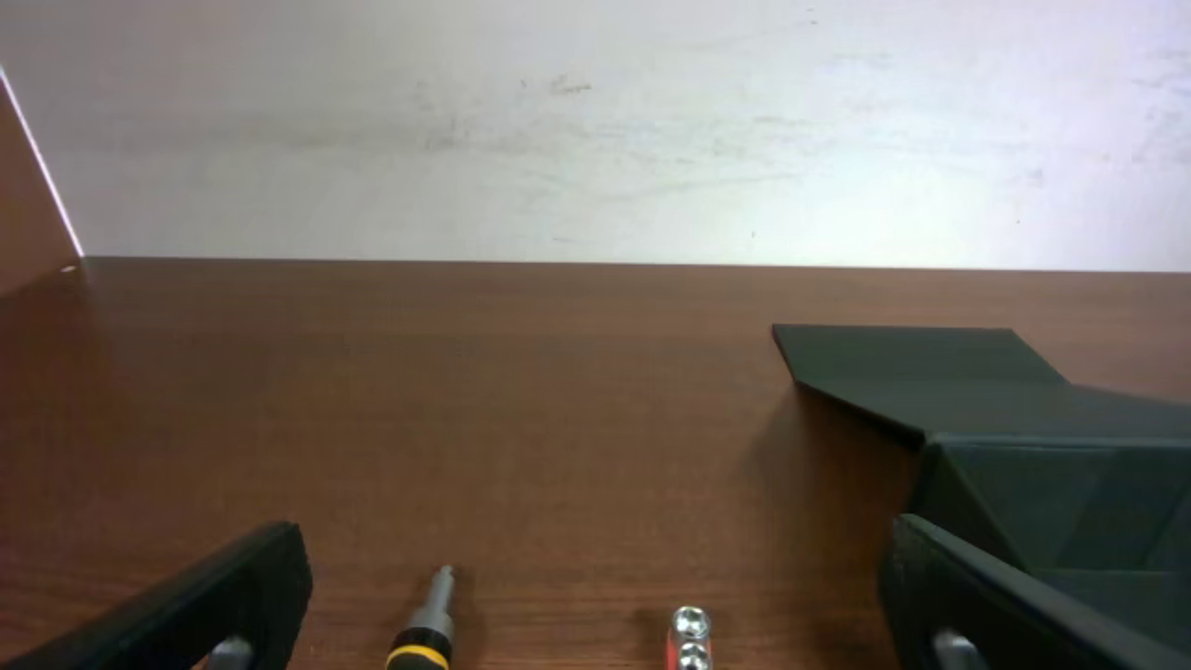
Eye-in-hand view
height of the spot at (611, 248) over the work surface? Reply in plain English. Relative to the work surface, the height of the spot at (611, 248) is 0.015 meters.
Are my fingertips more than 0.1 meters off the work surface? Yes
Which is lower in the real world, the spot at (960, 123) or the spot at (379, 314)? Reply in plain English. Of the spot at (960, 123) and the spot at (379, 314), the spot at (379, 314) is lower.
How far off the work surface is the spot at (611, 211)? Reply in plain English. The spot at (611, 211) is 0.055 meters above the work surface.
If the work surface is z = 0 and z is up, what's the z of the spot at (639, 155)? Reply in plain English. The spot at (639, 155) is 0.112 meters above the work surface.
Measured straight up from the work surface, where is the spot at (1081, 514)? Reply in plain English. Measured up from the work surface, the spot at (1081, 514) is at 0.045 meters.
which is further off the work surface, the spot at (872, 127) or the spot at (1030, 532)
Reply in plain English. Of the spot at (872, 127) and the spot at (1030, 532), the spot at (872, 127) is higher.
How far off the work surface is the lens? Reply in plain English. The lens's height over the work surface is 0.255 meters.
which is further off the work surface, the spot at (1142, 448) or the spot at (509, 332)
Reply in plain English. The one that's higher is the spot at (1142, 448).
